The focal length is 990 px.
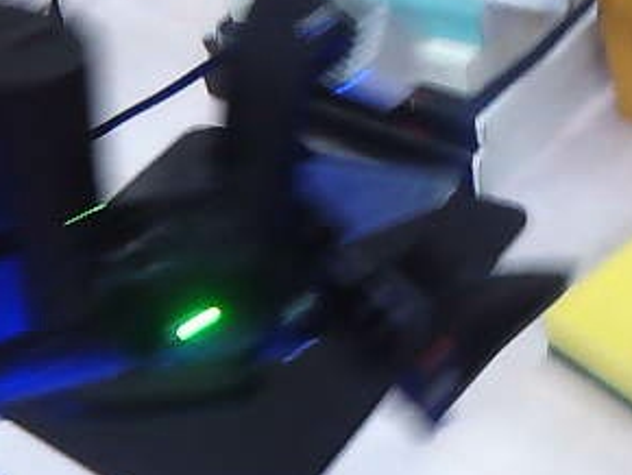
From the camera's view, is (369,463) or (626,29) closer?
(369,463)

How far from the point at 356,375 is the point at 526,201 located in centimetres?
15.7

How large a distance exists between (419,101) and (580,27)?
0.107 metres

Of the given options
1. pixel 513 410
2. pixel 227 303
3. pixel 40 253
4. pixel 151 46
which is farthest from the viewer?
pixel 151 46

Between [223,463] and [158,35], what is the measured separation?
0.531m

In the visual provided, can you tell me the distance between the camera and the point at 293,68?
11.54 inches

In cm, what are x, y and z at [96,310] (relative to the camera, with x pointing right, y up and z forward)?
(-6.4, -2.2, 29.4)

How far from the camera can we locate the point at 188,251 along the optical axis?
307mm

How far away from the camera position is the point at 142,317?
0.303 meters

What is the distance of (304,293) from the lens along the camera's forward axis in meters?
0.322

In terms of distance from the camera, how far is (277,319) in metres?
0.321

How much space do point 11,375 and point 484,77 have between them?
1.290 feet

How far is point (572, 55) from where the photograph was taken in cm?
62.2

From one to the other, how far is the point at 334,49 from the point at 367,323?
0.083 metres

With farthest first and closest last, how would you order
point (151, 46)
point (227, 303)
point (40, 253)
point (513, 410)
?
point (151, 46)
point (513, 410)
point (227, 303)
point (40, 253)

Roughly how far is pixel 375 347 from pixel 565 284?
0.294 ft

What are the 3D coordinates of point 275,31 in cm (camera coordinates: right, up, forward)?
(-1.1, 5.9, 29.5)

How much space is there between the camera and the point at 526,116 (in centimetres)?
61.6

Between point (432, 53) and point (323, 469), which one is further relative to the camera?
point (432, 53)

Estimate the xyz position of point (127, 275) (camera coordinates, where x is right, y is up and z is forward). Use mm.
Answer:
(-56, -12, 299)

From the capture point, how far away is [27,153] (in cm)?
26.0

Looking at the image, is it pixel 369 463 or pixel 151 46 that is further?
pixel 151 46

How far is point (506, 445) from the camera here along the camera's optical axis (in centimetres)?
47.2
